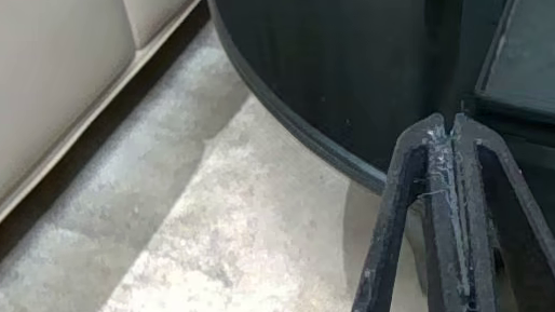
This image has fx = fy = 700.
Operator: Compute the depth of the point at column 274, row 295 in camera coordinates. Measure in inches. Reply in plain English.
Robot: 38.1 in from the camera.
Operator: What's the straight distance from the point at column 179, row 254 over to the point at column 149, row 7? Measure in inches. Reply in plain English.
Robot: Roughly 16.2 in.
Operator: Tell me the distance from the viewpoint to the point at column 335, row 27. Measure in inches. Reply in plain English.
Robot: 25.3 in or so.
